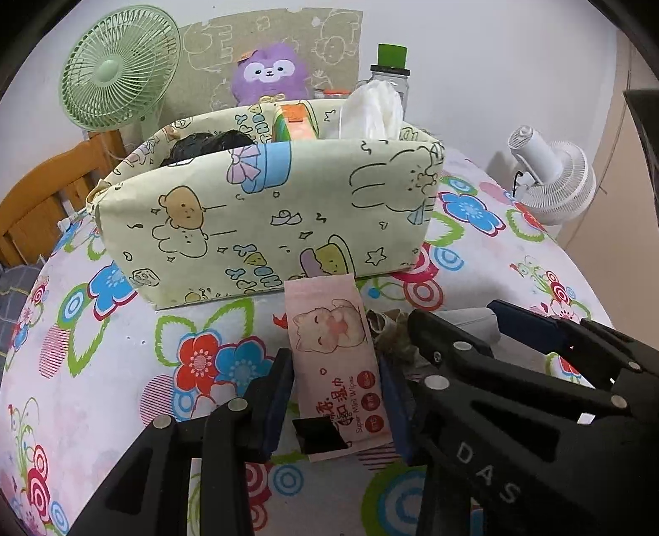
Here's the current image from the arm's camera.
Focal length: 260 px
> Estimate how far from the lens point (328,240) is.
14.3 centimetres
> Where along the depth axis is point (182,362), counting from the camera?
13.2 centimetres
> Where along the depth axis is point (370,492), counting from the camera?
8.6 centimetres
